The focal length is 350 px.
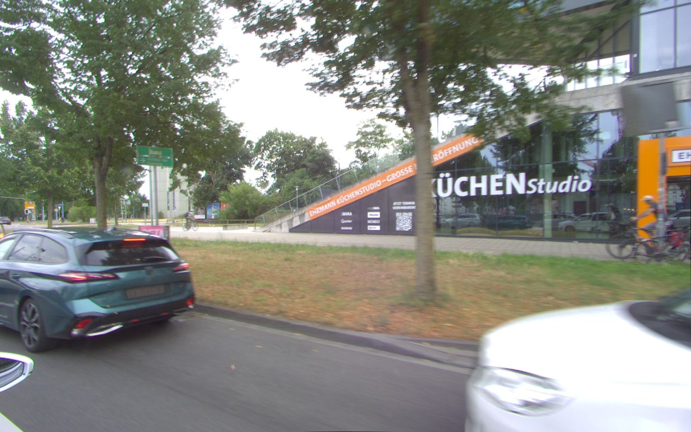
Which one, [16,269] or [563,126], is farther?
[563,126]

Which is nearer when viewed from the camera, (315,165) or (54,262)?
(54,262)

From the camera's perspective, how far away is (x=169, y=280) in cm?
475

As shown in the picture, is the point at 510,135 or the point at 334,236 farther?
the point at 334,236

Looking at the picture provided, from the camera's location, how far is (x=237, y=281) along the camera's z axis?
25.7 feet

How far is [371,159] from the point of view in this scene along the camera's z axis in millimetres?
53269

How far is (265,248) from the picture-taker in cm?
1409

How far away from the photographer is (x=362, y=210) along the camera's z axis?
71.2 feet

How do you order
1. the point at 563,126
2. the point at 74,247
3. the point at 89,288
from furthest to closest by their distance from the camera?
1. the point at 563,126
2. the point at 74,247
3. the point at 89,288

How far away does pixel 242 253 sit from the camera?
492 inches

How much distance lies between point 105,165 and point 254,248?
18.7 ft

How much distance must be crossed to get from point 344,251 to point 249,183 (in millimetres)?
45069

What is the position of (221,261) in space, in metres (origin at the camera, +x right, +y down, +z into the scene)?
(-3.81, 1.16, 10.83)

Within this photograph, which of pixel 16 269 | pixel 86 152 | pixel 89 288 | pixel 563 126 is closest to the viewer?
pixel 89 288

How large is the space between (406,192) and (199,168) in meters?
11.9

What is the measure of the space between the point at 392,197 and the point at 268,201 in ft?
129

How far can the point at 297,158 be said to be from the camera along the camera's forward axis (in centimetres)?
6671

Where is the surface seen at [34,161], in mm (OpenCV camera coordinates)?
(-24690, -4670, 28043)

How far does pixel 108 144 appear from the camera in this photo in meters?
10.8

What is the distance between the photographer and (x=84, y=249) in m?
4.26

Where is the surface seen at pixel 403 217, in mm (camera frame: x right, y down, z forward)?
(3295, -301, 20085)

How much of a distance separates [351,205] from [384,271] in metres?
13.5

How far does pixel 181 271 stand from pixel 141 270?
1.96 ft
